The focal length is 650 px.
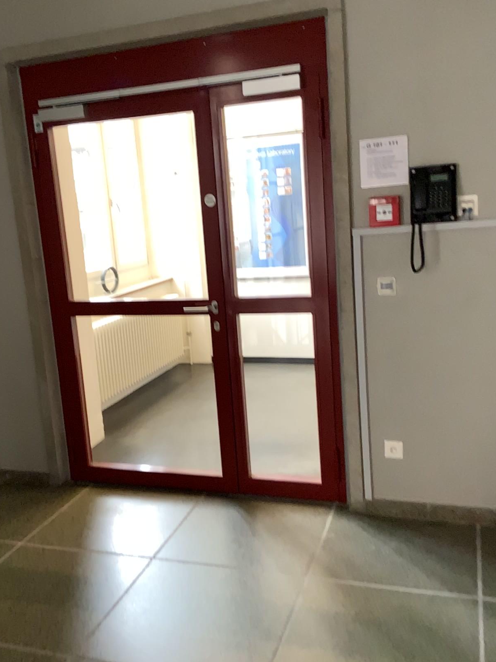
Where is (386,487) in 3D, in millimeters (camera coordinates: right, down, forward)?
(697, 784, 3323)

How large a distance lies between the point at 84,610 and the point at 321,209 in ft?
6.64

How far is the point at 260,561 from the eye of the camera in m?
2.94

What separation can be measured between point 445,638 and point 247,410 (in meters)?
2.65

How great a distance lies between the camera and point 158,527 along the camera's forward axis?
10.9 ft

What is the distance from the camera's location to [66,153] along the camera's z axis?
4049 millimetres

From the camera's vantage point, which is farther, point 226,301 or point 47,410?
point 47,410

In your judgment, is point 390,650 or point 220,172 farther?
point 220,172

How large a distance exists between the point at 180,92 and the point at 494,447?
2306mm

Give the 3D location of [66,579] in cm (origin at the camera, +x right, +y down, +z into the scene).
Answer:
(-80, 109, 290)

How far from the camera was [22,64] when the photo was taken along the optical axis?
3454 mm

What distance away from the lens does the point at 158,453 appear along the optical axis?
4223 mm

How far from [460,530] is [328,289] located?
1.28 meters

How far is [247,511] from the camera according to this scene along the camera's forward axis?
342 centimetres

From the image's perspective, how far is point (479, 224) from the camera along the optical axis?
2913 mm

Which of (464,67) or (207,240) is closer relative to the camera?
(464,67)

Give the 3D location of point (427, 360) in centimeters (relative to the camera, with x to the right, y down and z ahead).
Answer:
(85, 14, 312)

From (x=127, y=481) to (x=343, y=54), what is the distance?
256cm

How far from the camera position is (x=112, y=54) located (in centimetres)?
332

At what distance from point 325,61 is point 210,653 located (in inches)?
98.4

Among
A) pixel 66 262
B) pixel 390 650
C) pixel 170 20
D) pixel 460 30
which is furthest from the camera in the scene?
pixel 66 262

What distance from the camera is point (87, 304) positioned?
148 inches

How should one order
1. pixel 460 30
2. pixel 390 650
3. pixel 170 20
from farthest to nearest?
pixel 170 20, pixel 460 30, pixel 390 650
